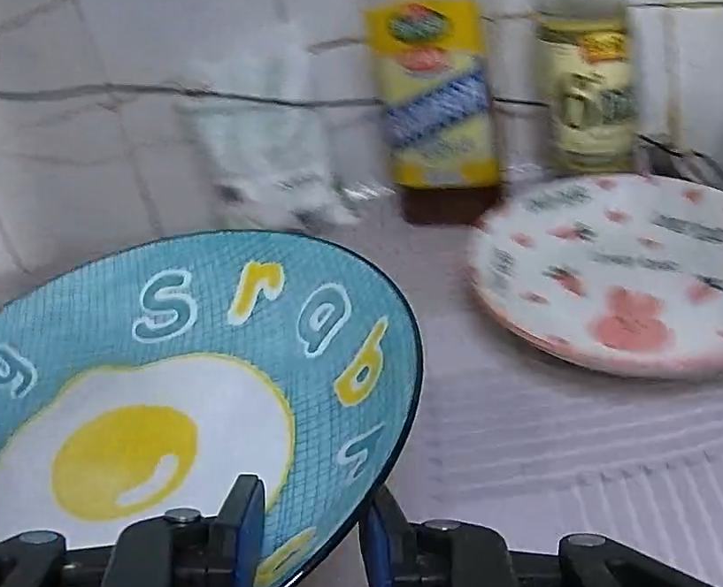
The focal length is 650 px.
Prompt: Depth check: is the point at (x=25, y=114) in front of the pink rabbit plate seen at (x=643, y=273) from the camera's point of view? Yes or no?
Response: No

Prompt: the point at (x=538, y=287) vs the point at (x=435, y=214), which is further away
Response: The point at (x=435, y=214)

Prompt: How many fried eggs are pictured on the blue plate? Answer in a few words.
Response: One fried egg

Prompt: How far away does the counter seen at (x=626, y=442) sit from the point where this was shot?
Response: Approximately 276 millimetres

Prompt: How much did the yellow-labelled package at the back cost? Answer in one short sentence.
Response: I can't tell its price from the photo.

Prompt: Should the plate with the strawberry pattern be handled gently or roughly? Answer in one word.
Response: Gently

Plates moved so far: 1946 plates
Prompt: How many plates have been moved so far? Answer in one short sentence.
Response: So far, 1946 plates have been moved.

